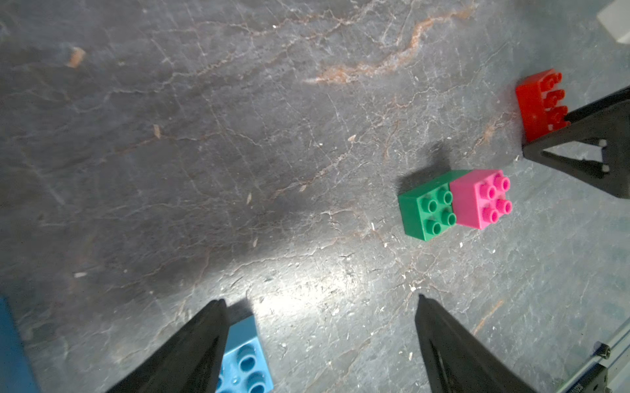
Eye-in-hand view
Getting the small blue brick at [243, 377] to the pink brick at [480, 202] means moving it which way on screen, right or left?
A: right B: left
A
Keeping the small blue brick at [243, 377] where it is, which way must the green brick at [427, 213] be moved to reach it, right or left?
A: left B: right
A
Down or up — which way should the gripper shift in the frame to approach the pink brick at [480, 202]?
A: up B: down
A
